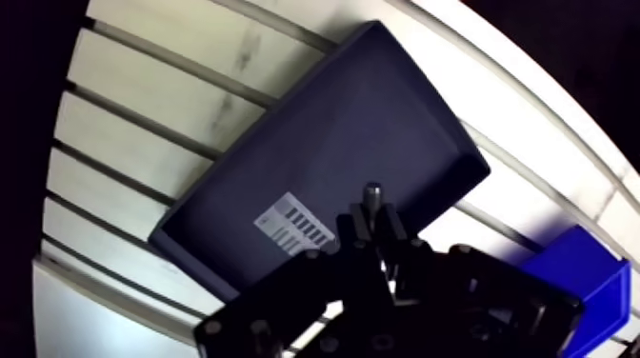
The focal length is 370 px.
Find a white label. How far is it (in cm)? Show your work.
Location: (294, 225)
Edges: (278, 245), (311, 212)
Size in pixels = √((311 − 278)² + (245 − 212)²) = 47 px
Actual size ≈ 3.5 cm
Distance = focal length × actual size ÷ size in pixels = 370 × 3.5 ÷ 47 = 27.6 cm
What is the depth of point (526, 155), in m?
0.248
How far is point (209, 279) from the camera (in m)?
0.255
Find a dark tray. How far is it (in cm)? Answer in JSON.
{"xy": [324, 143], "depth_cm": 23.8}
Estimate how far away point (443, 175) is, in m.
0.245
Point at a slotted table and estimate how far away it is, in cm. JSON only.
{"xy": [144, 86], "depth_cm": 22.5}
